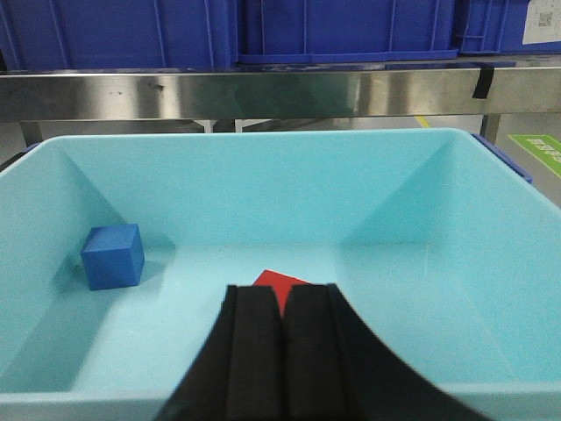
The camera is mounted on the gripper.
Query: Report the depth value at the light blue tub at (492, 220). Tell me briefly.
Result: Roughly 27.5 cm.
